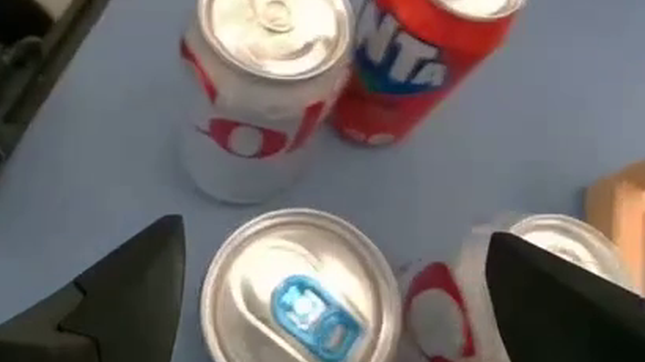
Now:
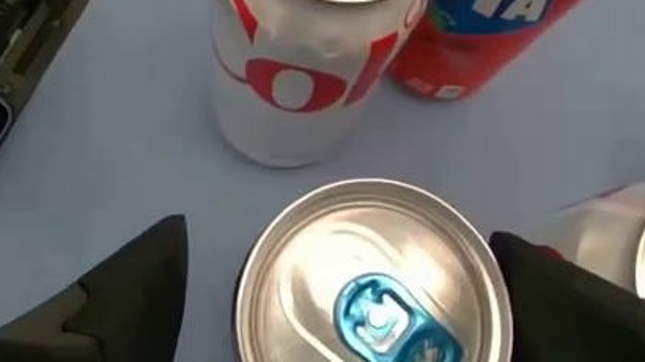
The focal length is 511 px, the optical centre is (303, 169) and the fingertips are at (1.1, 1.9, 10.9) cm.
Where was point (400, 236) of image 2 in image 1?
[320, 250]
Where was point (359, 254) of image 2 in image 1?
[290, 262]
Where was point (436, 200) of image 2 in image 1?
[346, 225]
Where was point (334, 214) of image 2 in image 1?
[272, 234]
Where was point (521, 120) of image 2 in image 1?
[440, 162]
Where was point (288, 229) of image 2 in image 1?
[239, 245]
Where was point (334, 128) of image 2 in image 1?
[279, 169]
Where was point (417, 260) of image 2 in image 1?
[332, 266]
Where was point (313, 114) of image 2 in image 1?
[263, 159]
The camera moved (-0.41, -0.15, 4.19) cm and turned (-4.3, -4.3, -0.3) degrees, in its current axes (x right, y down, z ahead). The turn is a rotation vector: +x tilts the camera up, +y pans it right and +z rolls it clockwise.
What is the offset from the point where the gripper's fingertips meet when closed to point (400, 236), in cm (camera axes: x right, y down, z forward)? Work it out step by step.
Match in image 1: (320, 250)
Lens distortion: small
Corrected for the turn = (320, 250) rotated by (4.3, 4.3, 0.3) degrees = (358, 212)
Disparity in x = 358 - 400 = -42 px
Pixels from centre = 358 - 303 = 55 px
Depth = (focal length · move right - pixels from centre · move ahead) / disparity = (511 · (-0.41) - 55 · 4.19) / (-42) = (-209.51 - 230.45) / (-42) = -439.96 / (-42) = 10.5 cm
Right of the camera = (x - centre x) · depth / focal length = (400 - 303) · 10.5 / 511 = 2.0 cm
Down from the camera = (y - centre y) · depth / focal length = (236 - 169) · 10.5 / 511 = 1.4 cm
Offset = (right, down, depth) - fingertips = (2.0, 1.4, 10.5) - (1.1, 1.9, 10.9) = (0.9, -0.5, -0.4) cm
Would the fingertips close on that exact spot? yes
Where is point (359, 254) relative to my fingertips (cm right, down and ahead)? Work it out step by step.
Match in image 1: (290, 262)
Lens distortion: small
Corrected for the turn = (290, 262) rotated by (4.3, 4.3, 0.3) degrees = (328, 223)
Disparity in x = 328 - 359 = -31 px
Pixels from centre = 328 - 303 = 25 px
Depth = (focal length · move right - pixels from centre · move ahead) / disparity = (511 · (-0.41) - 25 · 4.19) / (-31) = (-209.51 - 104.75) / (-31) = -314.26 / (-31) = 10.1 cm
Right of the camera = (x - centre x) · depth / focal length = (359 - 303) · 10.1 / 511 = 1.1 cm
Down from the camera = (y - centre y) · depth / focal length = (254 - 169) · 10.1 / 511 = 1.7 cm
Offset = (right, down, depth) - fingertips = (1.1, 1.7, 10.1) - (1.1, 1.9, 10.9) = (0.0, -0.2, -0.8) cm
Would the fingertips close on that exact spot? yes
